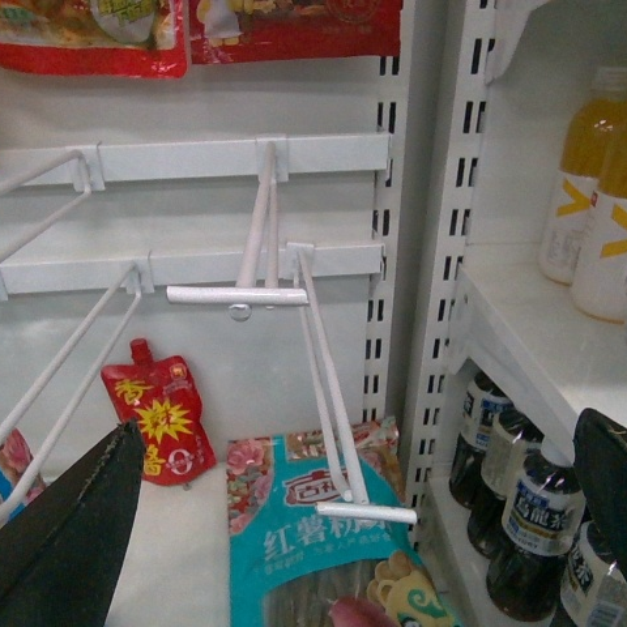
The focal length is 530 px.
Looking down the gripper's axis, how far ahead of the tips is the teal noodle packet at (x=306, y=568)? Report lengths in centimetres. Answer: 21.3 centimetres
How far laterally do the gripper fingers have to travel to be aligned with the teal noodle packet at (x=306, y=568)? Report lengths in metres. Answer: 0.012 metres to the left
